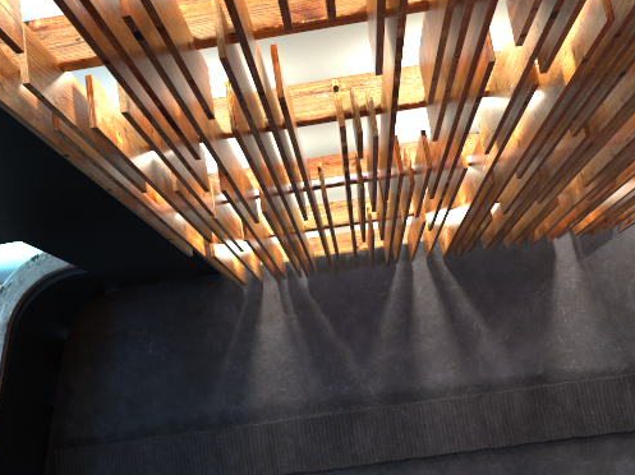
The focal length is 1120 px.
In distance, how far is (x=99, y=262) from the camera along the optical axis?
26.7 feet

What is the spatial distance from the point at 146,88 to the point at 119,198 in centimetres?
181

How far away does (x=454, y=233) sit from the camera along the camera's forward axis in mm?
8480

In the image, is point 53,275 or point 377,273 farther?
point 377,273

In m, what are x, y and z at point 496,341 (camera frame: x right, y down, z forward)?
(1.51, 0.87, 9.90)

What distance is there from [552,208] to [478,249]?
211 cm

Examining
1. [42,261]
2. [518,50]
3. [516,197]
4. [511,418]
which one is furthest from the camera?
[511,418]

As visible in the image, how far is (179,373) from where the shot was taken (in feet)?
32.7

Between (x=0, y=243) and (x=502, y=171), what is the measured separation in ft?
9.95

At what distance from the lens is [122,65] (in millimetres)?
3518

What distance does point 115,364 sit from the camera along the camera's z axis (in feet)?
32.8

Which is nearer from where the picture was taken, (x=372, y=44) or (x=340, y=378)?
(x=372, y=44)

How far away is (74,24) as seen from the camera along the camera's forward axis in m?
2.97

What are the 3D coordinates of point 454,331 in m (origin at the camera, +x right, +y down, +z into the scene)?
(1.16, 0.79, 9.92)

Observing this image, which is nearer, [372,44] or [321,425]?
[372,44]

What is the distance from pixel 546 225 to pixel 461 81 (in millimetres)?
4901

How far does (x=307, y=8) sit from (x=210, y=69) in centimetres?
198

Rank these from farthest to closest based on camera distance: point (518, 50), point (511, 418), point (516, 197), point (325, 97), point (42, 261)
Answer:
point (511, 418) → point (42, 261) → point (516, 197) → point (325, 97) → point (518, 50)

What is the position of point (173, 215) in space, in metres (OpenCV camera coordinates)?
(-0.85, -0.13, 6.58)

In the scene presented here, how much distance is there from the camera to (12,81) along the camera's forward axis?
3.72m

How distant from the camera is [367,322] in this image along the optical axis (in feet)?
32.7

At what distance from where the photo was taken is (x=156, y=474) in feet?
32.3

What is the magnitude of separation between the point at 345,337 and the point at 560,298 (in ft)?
6.10
